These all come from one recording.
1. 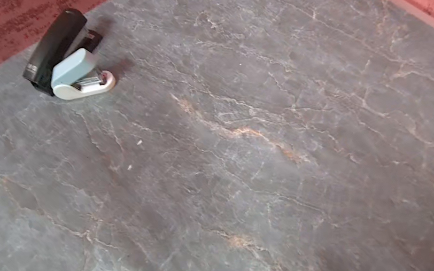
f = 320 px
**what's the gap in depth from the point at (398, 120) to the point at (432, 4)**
2.8 inches.

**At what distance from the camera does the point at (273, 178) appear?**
12.7 inches.

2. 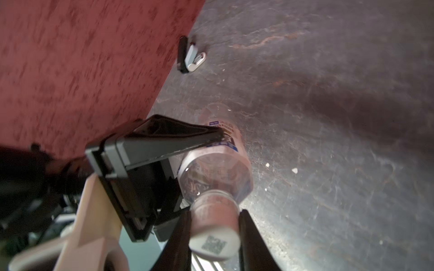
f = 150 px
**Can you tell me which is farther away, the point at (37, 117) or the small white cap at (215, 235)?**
The point at (37, 117).

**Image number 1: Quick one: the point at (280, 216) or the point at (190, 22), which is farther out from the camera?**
The point at (190, 22).

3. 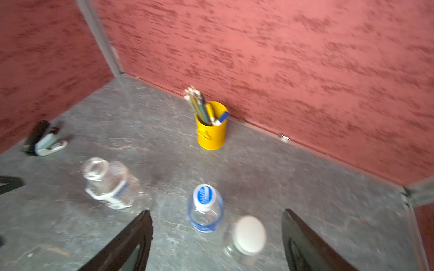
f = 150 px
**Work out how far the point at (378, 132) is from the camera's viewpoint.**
15.8 inches.

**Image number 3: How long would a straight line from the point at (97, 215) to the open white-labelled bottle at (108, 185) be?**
8.2 inches.

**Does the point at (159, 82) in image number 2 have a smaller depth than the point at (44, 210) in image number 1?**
No.

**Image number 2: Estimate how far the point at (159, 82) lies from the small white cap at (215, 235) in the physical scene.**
24.9 inches.

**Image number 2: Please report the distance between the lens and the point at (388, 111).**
8.8 inches.

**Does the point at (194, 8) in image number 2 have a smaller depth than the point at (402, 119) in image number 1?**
No.

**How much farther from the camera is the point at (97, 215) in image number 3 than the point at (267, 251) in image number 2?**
12.3 inches.

